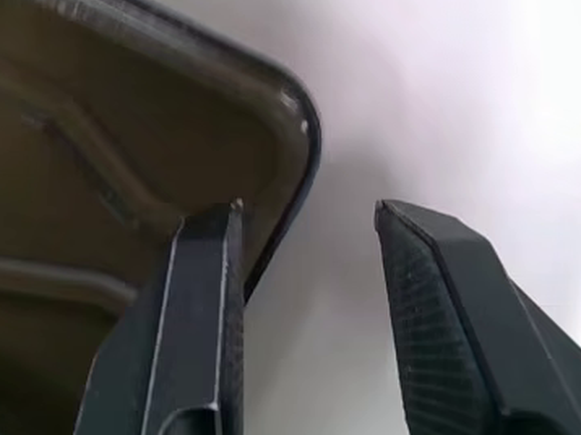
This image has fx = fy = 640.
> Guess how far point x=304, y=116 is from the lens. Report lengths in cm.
10.9 cm
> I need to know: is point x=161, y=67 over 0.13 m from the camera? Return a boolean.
false
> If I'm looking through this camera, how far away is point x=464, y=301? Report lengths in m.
0.067 m
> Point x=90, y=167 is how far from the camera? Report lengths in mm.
94 mm
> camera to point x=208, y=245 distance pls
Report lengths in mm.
70 mm
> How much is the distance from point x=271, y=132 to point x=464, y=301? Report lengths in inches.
1.6 in
